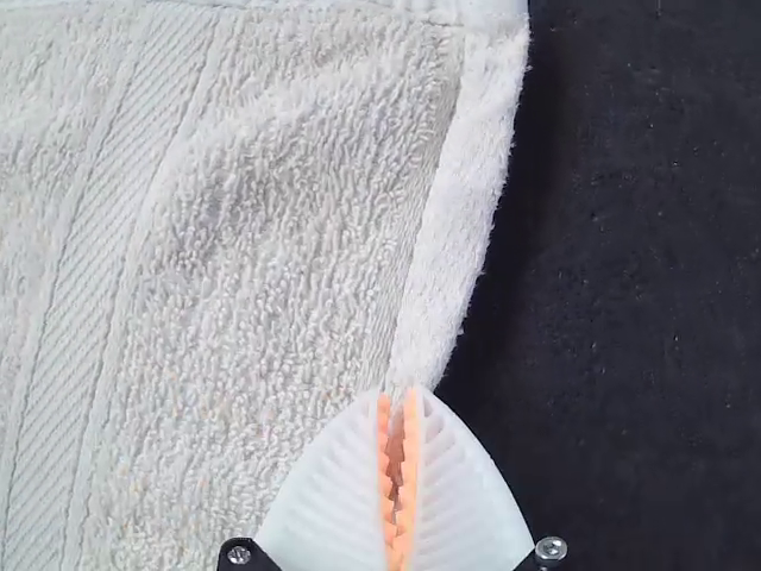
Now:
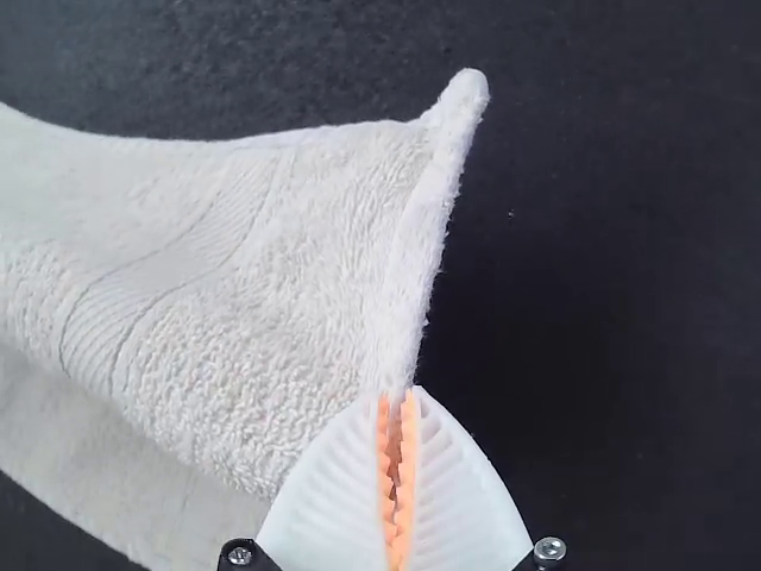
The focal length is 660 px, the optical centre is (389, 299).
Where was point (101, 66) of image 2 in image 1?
out of view
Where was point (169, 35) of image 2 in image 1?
out of view
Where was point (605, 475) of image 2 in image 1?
out of view
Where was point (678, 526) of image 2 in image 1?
out of view
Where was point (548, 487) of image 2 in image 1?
out of view
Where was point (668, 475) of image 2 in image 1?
out of view
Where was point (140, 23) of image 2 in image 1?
out of view
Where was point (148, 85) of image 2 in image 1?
out of view
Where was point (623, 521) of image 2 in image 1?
out of view
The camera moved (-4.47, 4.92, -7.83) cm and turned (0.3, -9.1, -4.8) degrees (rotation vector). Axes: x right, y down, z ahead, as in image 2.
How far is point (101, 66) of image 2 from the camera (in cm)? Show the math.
Same point in image 1: out of view, so can't triangulate
Depth: about 26.1 cm
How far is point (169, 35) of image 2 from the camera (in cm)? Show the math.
Same point in image 1: out of view, so can't triangulate
Depth: about 25.5 cm
